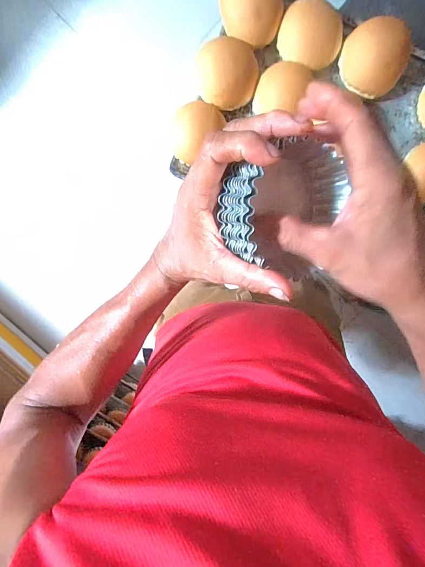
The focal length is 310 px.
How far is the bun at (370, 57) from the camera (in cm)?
47.2
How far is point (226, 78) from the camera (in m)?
0.44
